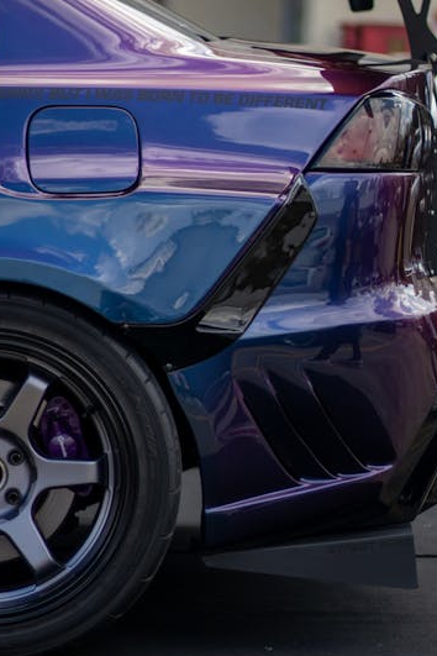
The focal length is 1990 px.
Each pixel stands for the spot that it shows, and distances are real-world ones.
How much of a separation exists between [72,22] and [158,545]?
0.98 metres

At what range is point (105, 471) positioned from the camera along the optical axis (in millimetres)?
3609

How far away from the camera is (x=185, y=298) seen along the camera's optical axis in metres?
3.59

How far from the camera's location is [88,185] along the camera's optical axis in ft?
11.7

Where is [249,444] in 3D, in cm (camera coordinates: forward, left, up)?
(365, -6, -21)

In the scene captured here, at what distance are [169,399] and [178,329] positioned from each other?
14cm

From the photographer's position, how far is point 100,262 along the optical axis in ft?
11.7

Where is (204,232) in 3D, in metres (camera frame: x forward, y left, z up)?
(3.61, 0.03, 0.17)

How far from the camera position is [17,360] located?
3585 millimetres

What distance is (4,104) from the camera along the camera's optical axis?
3.60 meters

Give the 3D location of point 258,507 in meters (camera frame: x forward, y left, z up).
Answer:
(3.68, -0.07, -0.33)

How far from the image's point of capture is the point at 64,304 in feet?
11.8

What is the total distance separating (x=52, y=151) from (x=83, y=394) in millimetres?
443

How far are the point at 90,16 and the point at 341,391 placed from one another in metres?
0.85

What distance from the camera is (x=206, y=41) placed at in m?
3.95

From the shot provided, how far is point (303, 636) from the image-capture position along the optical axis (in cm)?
388

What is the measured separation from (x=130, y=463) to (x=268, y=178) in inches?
22.8

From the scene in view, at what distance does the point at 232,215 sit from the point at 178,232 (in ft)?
0.35
